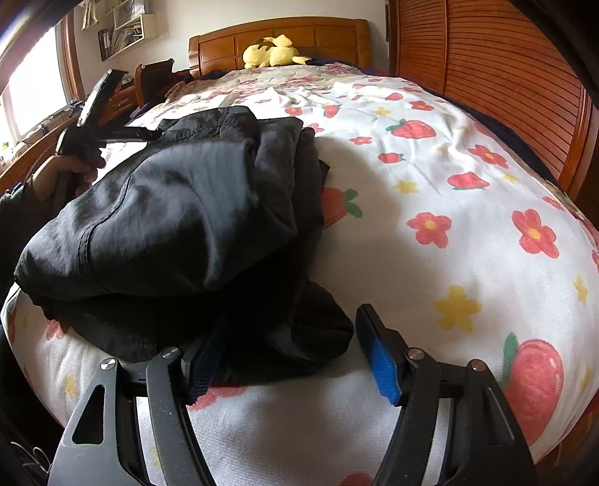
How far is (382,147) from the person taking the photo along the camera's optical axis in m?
0.259

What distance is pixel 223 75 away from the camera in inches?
47.50

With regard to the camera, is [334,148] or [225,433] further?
[334,148]

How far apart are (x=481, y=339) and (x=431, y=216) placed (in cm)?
9.9

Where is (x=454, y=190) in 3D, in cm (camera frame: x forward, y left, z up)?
(17.1, -14.8, 5.7)

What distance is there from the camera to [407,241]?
13.7cm

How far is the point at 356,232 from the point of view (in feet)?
0.501

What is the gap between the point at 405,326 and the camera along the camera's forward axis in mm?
100

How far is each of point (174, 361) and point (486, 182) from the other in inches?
11.01

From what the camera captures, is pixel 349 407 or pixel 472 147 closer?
pixel 349 407

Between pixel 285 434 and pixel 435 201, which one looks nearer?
pixel 285 434

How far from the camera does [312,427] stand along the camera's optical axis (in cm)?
7.4

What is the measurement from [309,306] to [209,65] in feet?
6.423

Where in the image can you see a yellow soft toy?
(272, 52)

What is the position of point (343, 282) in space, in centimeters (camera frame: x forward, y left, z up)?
(12.5, -2.7, -1.7)

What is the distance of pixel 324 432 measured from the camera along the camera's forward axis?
0.236 feet

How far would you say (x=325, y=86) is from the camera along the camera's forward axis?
70.9 cm

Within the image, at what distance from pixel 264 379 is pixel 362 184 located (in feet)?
0.613
